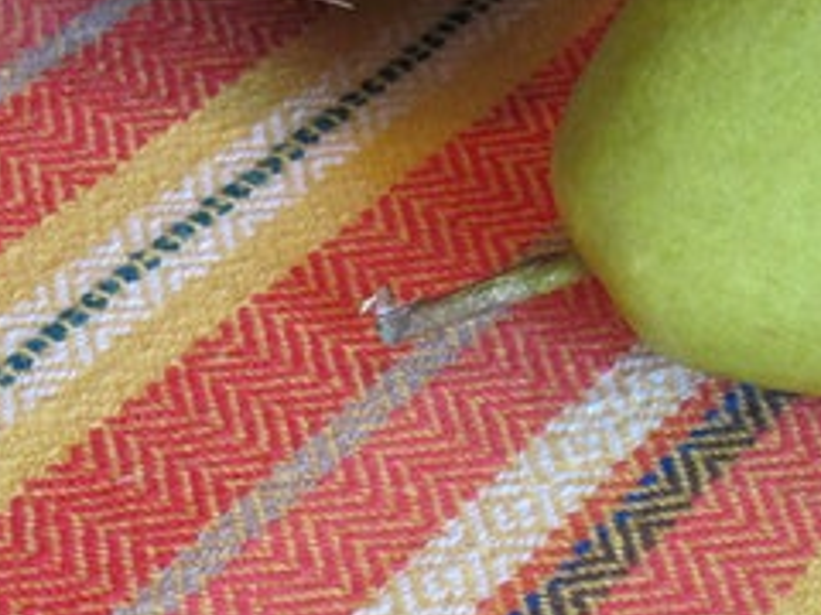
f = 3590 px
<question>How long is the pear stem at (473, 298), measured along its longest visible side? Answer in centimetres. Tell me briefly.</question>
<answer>The longest visible dimension of the pear stem at (473, 298) is 2.5 centimeters.</answer>
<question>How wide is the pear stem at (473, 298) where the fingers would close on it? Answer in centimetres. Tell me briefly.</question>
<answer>Measured across, the pear stem at (473, 298) comes to 0.5 centimeters.</answer>
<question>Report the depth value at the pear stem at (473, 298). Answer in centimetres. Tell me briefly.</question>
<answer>The pear stem at (473, 298) has a depth from the camera of 42.5 centimeters.</answer>
